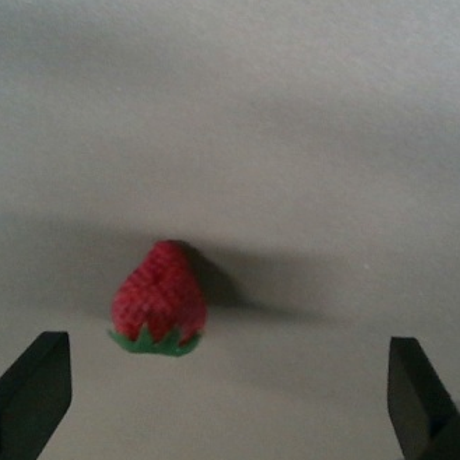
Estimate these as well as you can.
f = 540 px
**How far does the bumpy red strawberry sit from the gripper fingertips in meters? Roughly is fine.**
My estimate: 0.03 m.

